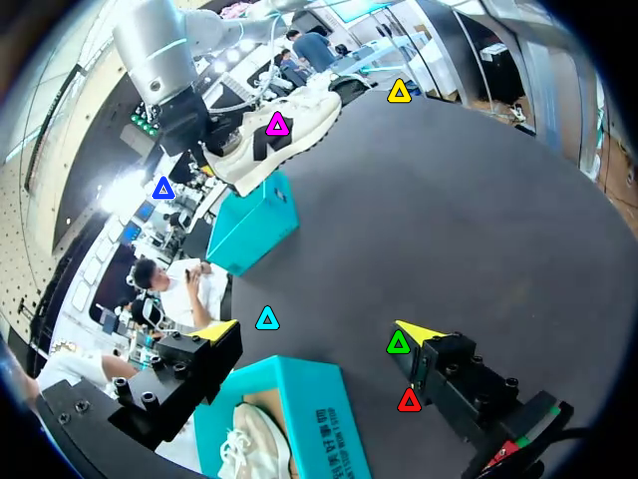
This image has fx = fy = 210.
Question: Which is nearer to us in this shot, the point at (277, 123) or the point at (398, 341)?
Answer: The point at (398, 341).

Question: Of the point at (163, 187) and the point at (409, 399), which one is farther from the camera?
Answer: The point at (163, 187).

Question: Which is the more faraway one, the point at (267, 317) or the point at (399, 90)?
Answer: The point at (399, 90).

